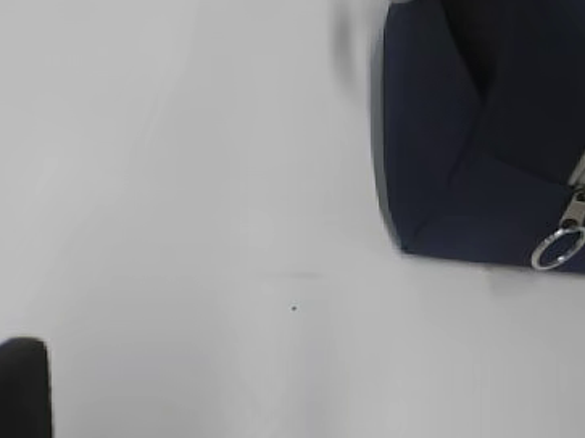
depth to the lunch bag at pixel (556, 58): 30.5 centimeters
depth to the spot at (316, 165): 46.5 centimeters
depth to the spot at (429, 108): 39.9 centimeters
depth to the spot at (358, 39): 53.5 centimeters
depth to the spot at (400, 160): 43.5 centimeters
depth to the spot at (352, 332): 39.5 centimeters
